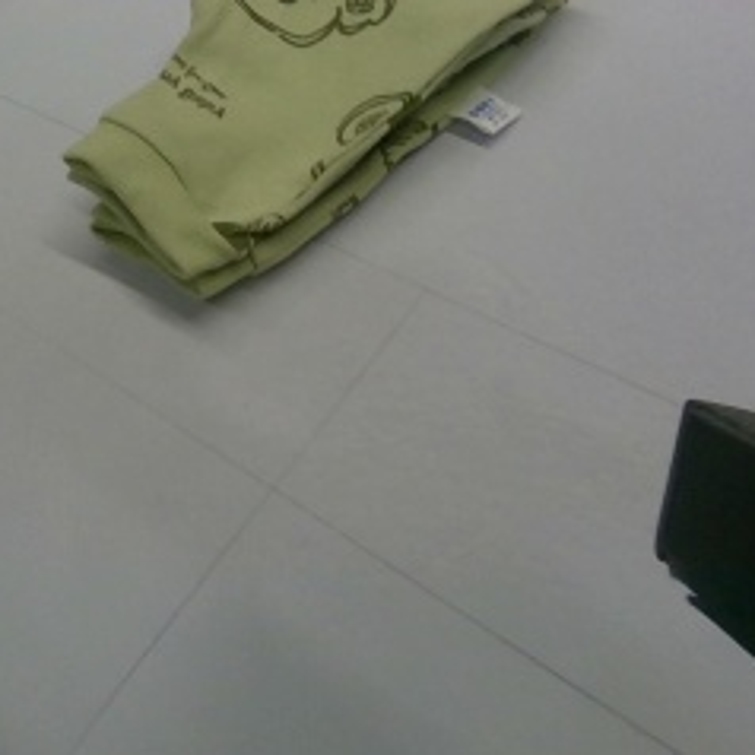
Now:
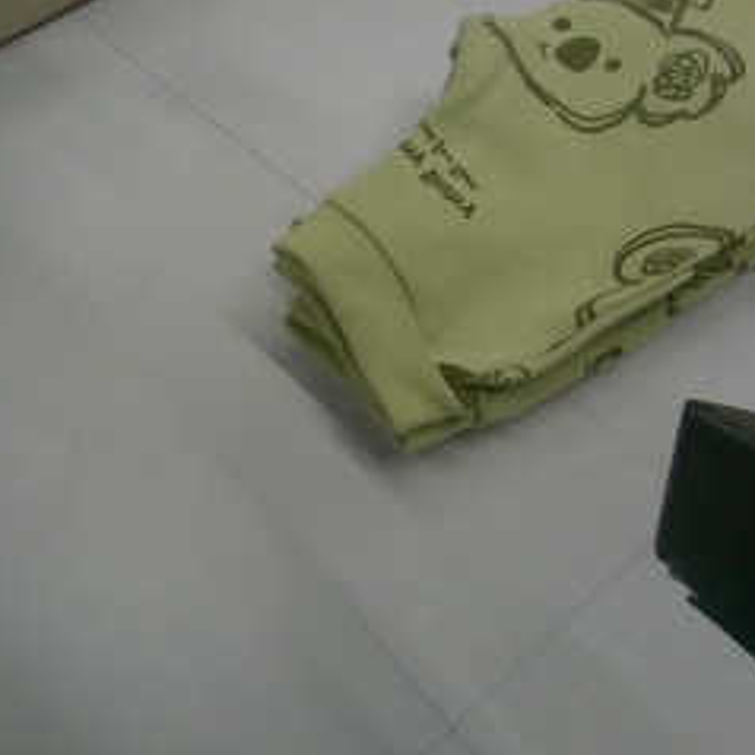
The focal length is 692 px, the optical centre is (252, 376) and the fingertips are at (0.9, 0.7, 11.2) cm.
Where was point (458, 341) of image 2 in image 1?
[226, 206]
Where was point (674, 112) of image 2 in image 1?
[362, 22]
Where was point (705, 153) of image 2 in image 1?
[388, 46]
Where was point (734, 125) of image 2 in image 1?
[404, 23]
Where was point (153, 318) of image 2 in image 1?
out of view
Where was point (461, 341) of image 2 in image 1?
[229, 205]
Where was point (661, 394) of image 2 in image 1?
[392, 226]
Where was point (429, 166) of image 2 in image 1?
[184, 86]
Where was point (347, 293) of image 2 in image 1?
[129, 181]
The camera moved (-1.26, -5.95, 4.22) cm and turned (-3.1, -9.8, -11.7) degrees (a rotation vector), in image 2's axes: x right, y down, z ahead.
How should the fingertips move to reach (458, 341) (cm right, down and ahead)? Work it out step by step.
Same point in image 1: (226, 206)
Lens distortion: small
With the camera's turn undone = (226, 206) rotated by (3.1, 9.8, 11.7) degrees = (385, 174)
Disparity in y = 174 − 341 = -167 px
Pixels from centre = 174 − 376 = -202 px
Depth = (focal length × move down − pixels from centre × move ahead) / disparity = (692 × (-5.95) − (-202) × 4.22) / (-167) = (-4117.4 − (-852.44)) / (-167) = -3264.96 / (-167) = 19.6 cm
Right of the camera = (x − centre x) × depth / focal length = (458 − 252) × 19.6 / 692 = 5.8 cm
Down from the camera = (y − centre y) × depth / focal length = (341 − 376) × 19.6 / 692 = -1.0 cm
From the fingertips = (right, down, depth) − fingertips = (5.8, -1.0, 19.6) − (0.9, 0.7, 11.2) = (4.9, -1.7, 8.4) cm
Would the fingertips close on that exact spot? no
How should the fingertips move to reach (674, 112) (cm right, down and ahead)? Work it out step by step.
Same point in image 1: (362, 22)
Lens distortion: small
With the camera's turn undone = (362, 22) rotated by (3.1, 9.8, 11.7) degrees = (574, -2)
Disparity in y = -2 − 112 = -114 px
Pixels from centre = -2 − 376 = -378 px
Depth = (focal length × move down − pixels from centre × move ahead) / disparity = (692 × (-5.95) − (-378) × 4.22) / (-114) = (-4117.4 − (-1595.16)) / (-114) = -2522.24 / (-114) = 22.1 cm
Right of the camera = (x − centre x) × depth / focal length = (674 − 252) × 22.1 / 692 = 13.5 cm
Down from the camera = (y − centre y) × depth / focal length = (112 − 376) × 22.1 / 692 = -8.4 cm
From the fingertips = (right, down, depth) − fingertips = (13.5, -8.4, 22.1) − (0.9, 0.7, 11.2) = (12.6, -9.1, 10.9) cm
Would the fingertips close on that exact spot? no
